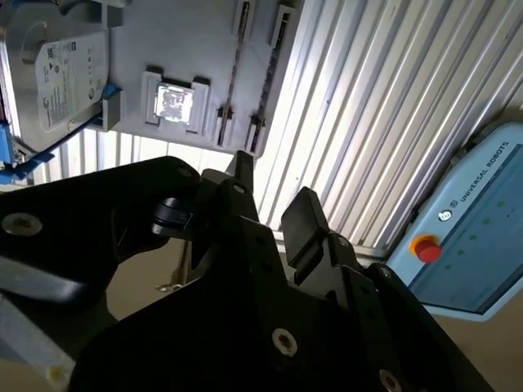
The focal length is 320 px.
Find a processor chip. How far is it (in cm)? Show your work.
Position in the image: (173, 106)
Opposite edges: (156, 100), (191, 106)
Size in pixels = sqrt((191 - 156)**2 + (106 - 100)**2) = 36 px
Physical size ~ 3.5 cm
Distance = focal length * physical size / size in pixels = 320 * 3.5 / 36 = 31.1 cm
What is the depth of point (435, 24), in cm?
31.5
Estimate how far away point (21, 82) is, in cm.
19.4
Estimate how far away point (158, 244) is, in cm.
10.6
